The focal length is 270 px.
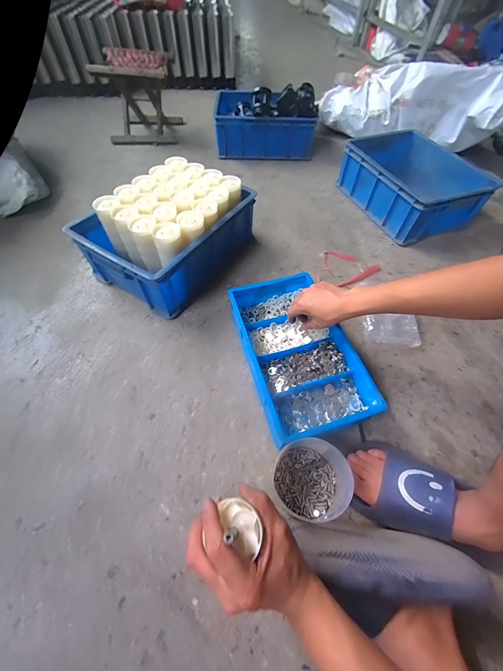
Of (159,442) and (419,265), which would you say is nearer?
(159,442)

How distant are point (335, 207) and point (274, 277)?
1.366 feet

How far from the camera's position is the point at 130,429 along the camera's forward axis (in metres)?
0.524

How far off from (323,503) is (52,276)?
2.837 ft

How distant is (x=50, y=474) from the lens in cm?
48.1

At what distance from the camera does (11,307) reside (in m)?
0.685

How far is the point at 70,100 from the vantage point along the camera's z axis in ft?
4.747

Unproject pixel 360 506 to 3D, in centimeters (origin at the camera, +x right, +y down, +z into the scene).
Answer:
(17.8, 27.8, 44.0)

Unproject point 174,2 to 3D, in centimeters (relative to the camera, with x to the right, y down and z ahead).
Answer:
(-42.9, -184.1, 149.5)

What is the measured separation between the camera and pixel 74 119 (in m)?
1.322

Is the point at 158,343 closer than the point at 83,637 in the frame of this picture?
No

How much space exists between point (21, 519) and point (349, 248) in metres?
0.971

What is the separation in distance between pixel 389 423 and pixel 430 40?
7.293 feet

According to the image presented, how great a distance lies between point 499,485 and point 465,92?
1380 mm

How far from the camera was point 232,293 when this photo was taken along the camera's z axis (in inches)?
23.83

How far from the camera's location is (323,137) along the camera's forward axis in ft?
4.267

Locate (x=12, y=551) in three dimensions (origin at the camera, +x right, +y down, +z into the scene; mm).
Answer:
(-371, 335, 419)

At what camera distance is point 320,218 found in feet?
2.981

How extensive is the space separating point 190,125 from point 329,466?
163.8 cm

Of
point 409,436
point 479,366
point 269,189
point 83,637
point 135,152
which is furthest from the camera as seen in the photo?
point 135,152

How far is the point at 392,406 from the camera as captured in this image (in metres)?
0.554

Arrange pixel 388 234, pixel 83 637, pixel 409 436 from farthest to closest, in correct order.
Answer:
1. pixel 388 234
2. pixel 409 436
3. pixel 83 637

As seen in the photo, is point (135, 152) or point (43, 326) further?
point (135, 152)
